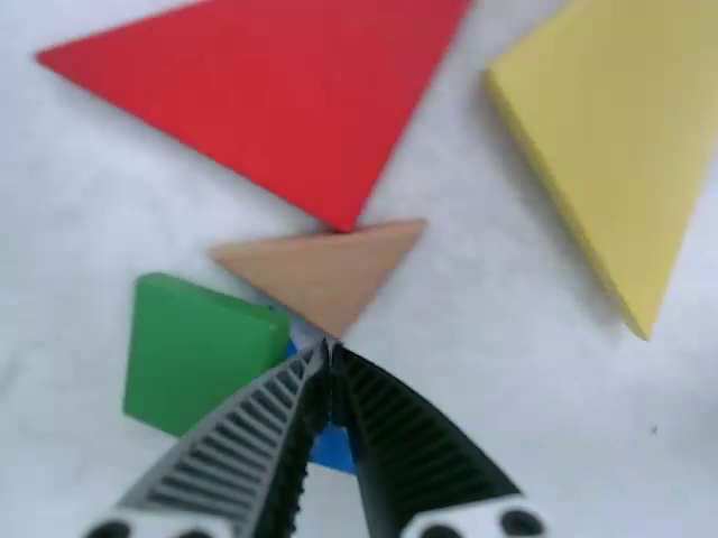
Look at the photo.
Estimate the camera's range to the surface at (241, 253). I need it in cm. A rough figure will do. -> 12 cm from the camera.
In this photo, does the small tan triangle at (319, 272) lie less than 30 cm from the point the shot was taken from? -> Yes
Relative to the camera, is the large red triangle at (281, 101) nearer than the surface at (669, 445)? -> Yes
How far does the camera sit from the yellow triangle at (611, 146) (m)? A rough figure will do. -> Looks like 0.11 m.
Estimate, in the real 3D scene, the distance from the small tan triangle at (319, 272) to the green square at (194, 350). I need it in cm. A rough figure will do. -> I get 3 cm.
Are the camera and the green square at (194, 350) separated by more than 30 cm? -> No
